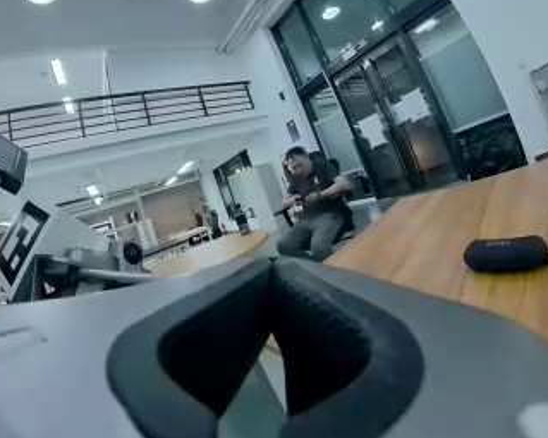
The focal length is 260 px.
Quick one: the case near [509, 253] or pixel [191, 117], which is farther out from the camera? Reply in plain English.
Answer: Comparing the case near [509, 253] and pixel [191, 117], the more distant object is pixel [191, 117].
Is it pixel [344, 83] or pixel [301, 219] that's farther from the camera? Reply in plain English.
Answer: In terms of distance to the camera, between pixel [344, 83] and pixel [301, 219] the larger belongs to pixel [344, 83].
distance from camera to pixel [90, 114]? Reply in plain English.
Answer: The camera sees pixel [90, 114] at a depth of 4.00 metres.
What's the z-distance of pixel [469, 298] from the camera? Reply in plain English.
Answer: The z-distance from the camera to pixel [469, 298] is 0.40 metres.
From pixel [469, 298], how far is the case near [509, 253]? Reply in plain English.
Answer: The distance separating pixel [469, 298] and the case near [509, 253] is roughly 0.10 metres.
